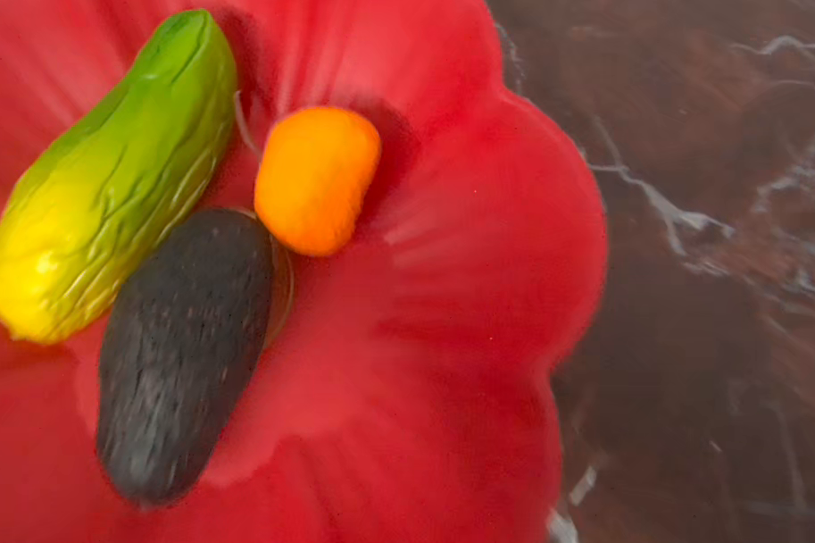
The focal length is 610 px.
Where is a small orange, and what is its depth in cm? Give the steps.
Pixel: (321, 146)
Endpoints: (289, 248), (336, 108)
Apparent size = √((336 − 289)² + (248 − 108)²) = 148 px
Real size ≈ 4.8 cm
Depth = focal length × real size / apparent size = 610 × 4.8 / 148 = 19.8 cm
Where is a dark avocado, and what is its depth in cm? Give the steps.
Pixel: (185, 331)
Endpoints: (106, 324), (248, 381)
Apparent size = √((248 − 106)² + (381 − 324)²) = 153 px
Real size ≈ 4.8 cm
Depth = focal length × real size / apparent size = 610 × 4.8 / 153 = 19.1 cm
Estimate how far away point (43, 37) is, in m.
0.230
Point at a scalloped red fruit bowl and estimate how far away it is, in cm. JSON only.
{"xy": [357, 525], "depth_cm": 19.1}
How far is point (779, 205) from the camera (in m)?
0.235
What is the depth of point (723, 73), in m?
0.250
